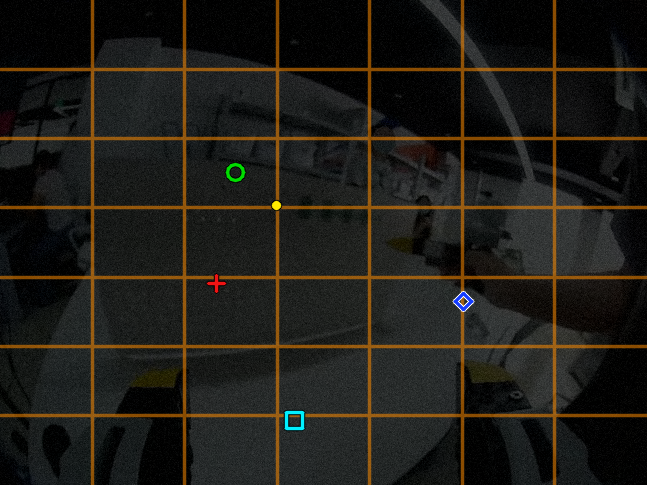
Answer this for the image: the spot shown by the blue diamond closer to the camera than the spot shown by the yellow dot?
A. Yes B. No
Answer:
B
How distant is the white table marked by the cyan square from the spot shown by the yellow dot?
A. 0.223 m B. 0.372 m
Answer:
B
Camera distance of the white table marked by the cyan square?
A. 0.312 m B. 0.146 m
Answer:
A
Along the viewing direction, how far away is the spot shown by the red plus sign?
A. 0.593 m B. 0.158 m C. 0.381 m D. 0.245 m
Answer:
C
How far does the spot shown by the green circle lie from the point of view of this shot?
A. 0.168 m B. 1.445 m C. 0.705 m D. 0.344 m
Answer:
D
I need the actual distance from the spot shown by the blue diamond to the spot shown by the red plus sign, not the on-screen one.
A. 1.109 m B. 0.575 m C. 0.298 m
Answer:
A
